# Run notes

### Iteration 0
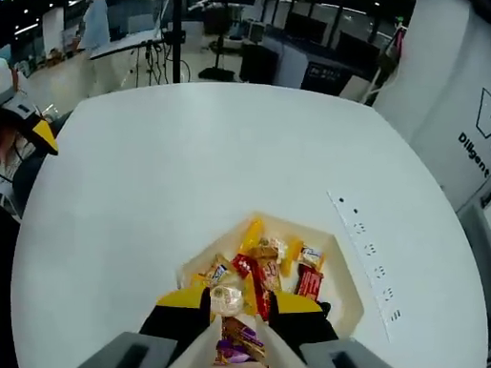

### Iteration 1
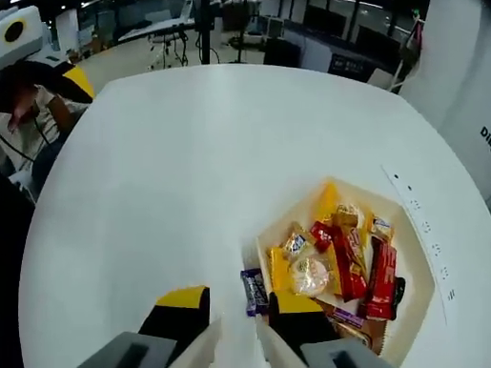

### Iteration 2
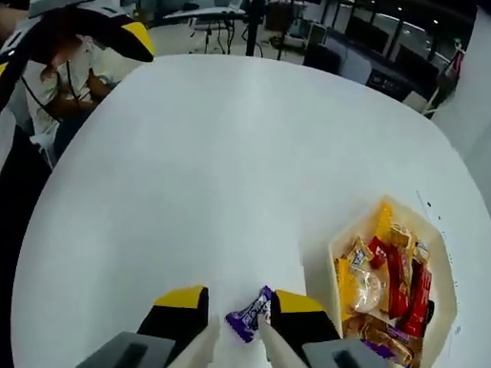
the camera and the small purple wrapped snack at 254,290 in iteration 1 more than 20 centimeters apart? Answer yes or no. no
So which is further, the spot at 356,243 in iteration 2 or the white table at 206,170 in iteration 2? the white table at 206,170 in iteration 2
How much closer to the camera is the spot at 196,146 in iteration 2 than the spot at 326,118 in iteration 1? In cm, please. 13.3 centimeters
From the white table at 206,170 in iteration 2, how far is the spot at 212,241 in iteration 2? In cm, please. 8.0 centimeters
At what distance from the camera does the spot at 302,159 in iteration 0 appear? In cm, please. 39.1 centimeters
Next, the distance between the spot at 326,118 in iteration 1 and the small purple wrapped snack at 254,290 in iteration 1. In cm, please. 34.3 centimeters
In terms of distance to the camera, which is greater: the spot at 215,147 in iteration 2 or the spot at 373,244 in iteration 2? the spot at 215,147 in iteration 2
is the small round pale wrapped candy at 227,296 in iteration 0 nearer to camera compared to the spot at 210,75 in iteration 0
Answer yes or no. yes
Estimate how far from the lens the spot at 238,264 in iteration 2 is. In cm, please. 15.5 centimeters
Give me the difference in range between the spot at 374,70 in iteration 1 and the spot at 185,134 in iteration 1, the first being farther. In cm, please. 134.0 centimeters
